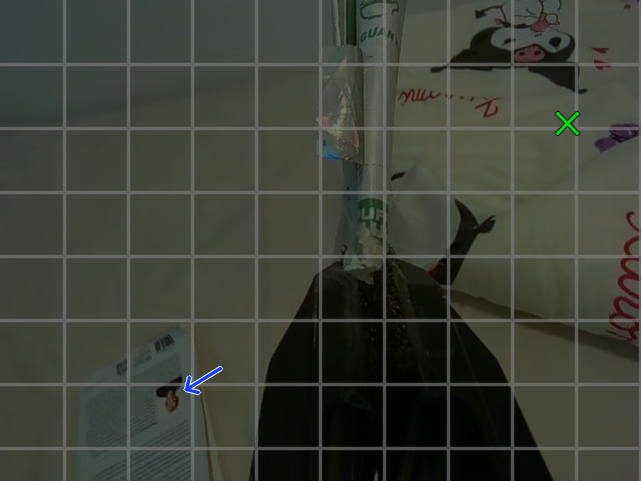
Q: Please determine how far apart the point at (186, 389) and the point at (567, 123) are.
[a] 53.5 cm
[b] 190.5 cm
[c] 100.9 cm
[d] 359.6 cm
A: [a] 53.5 cm
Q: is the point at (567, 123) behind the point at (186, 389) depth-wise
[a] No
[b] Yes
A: [b] Yes
